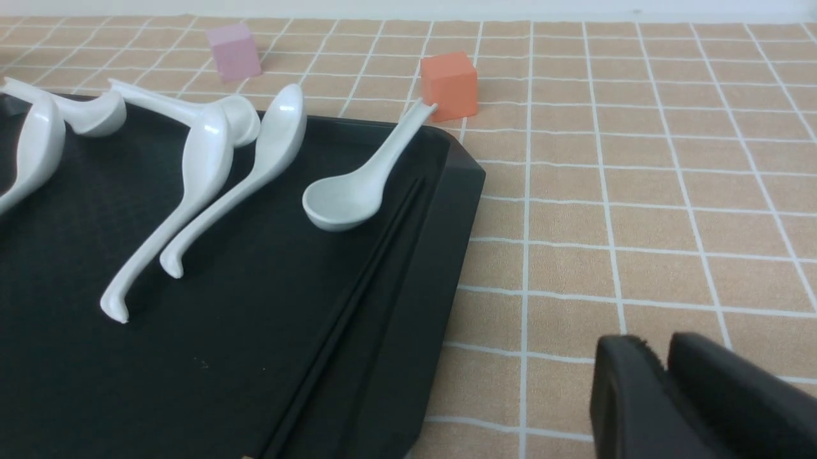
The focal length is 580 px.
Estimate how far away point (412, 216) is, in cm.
35.5
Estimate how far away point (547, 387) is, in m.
0.267
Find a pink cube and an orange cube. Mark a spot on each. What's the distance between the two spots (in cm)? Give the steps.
Pink cube: at (232, 51), depth ≈ 49.2 cm
Orange cube: at (450, 83), depth ≈ 41.7 cm
Gap in the image plane ≈ 18.6 cm
Depth gap = 49.2 - 41.7 = 7.5 cm
Straight-line distance = √(gap in the image plane² + depth gap²) = √(18.6² + 7.5²) = 20.1 cm
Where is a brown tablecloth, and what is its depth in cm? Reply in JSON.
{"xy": [639, 210], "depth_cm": 35.1}
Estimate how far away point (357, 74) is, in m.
0.496
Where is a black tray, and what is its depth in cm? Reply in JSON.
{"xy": [441, 255], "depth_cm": 29.0}
